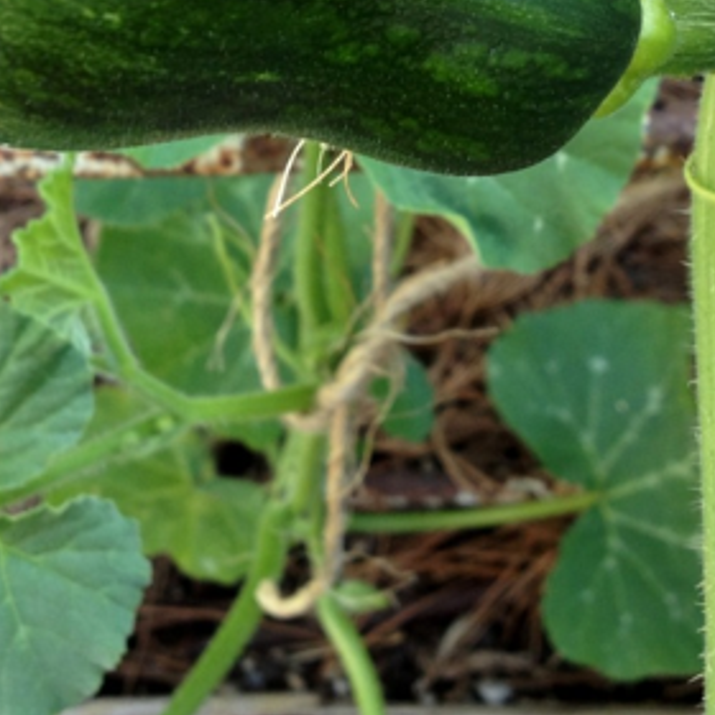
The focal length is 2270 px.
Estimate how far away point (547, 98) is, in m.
0.401
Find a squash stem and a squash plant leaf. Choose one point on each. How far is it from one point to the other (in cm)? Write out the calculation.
Squash stem: at (473, 514), depth ≈ 65.6 cm
Squash plant leaf: at (624, 458), depth ≈ 66.5 cm
Offset in the image plane ≈ 4.7 cm
Depth offset = 66.5 − 65.6 = 0.9 cm
Straight-line distance = √(offset in the image plane² + depth offset²) = √(4.7² + 0.9²) = 4.8 cm
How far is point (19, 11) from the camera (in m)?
0.361
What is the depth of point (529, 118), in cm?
40.3
